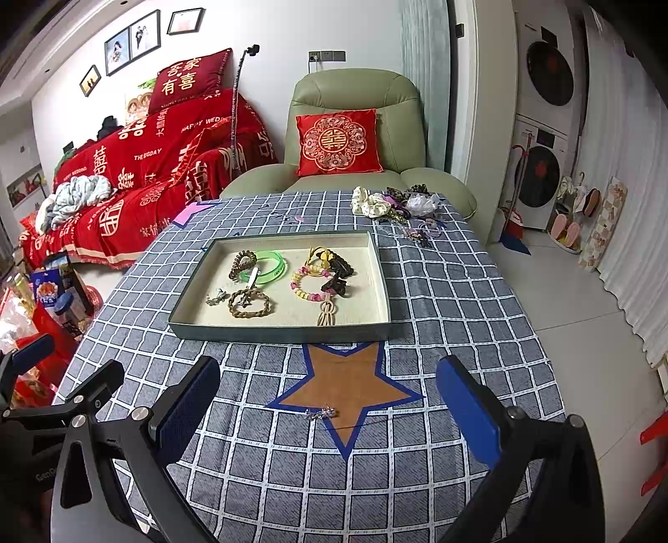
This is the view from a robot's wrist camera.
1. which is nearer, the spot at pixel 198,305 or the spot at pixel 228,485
The spot at pixel 228,485
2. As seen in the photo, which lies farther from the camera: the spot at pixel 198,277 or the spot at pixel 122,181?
The spot at pixel 122,181
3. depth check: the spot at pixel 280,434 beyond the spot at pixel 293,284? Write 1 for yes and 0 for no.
0
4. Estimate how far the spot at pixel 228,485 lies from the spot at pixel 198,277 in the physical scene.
31.4 centimeters
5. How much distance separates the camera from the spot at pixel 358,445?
21.5 centimeters
